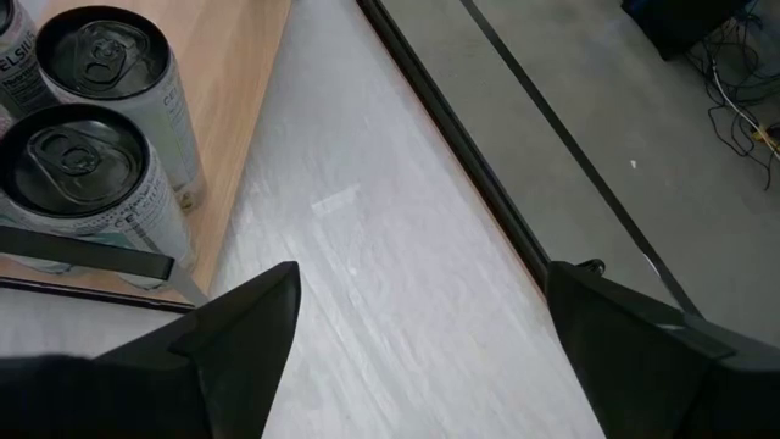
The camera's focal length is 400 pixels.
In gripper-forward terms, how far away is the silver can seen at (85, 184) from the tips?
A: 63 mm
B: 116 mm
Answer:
A
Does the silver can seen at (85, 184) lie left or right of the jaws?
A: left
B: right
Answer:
A
